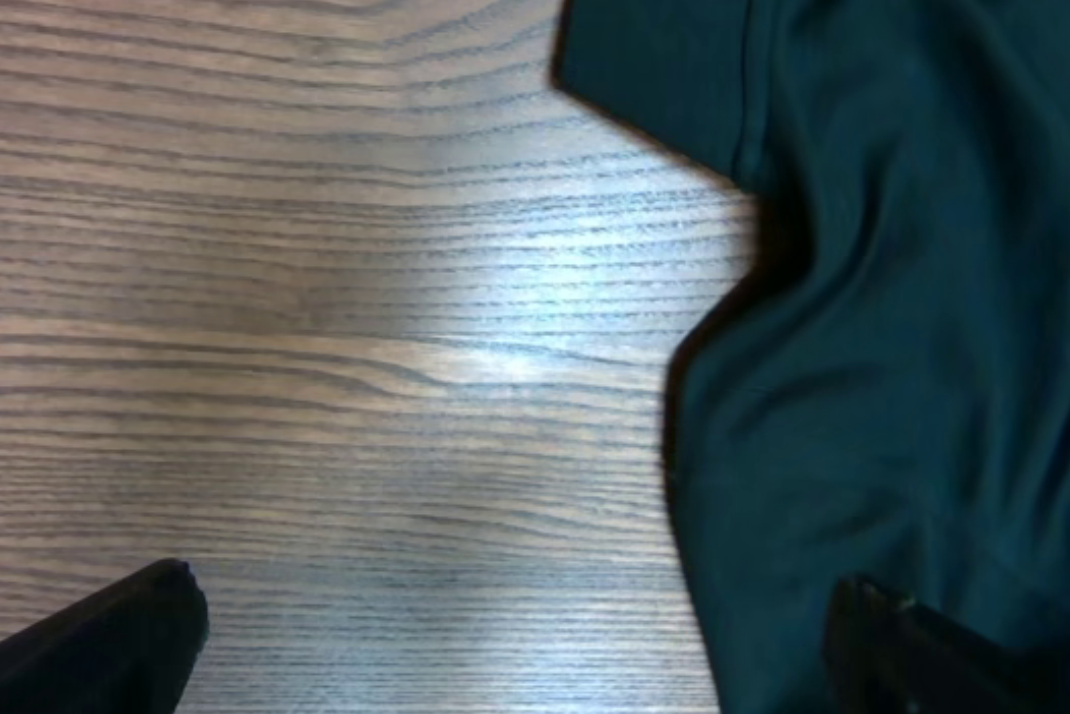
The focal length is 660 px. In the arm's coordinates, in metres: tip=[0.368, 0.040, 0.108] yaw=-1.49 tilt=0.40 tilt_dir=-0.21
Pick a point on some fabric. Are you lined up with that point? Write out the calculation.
Fabric: pixel (916, 411)
Spot straight below the gripper: (468, 443)
Error right in the image ≈ 0.155 m
Error up in the image ≈ 0.008 m
Image right, in the arm's axes = (cos(yaw), sin(yaw)) = (cos(-1.49), sin(-1.49)) = (0.081, -0.997)
Image up, in the arm's axes = (-sin(yaw), cos(yaw)) = (0.997, 0.081)
Move = error right · image right + error up · image up = 0.155 · (0.081, -0.997) + 0.008 · (0.997, 0.081) = (0.021, -0.154) m
Target = tip + move = (0.368, 0.040) + (0.021, -0.154) = (0.389, -0.114) m
Distance to move = √(0.021² + (-0.154)²) = 0.155 m
Lined up (within 0.02 m)? 0.155 ≥ 0.02, so no
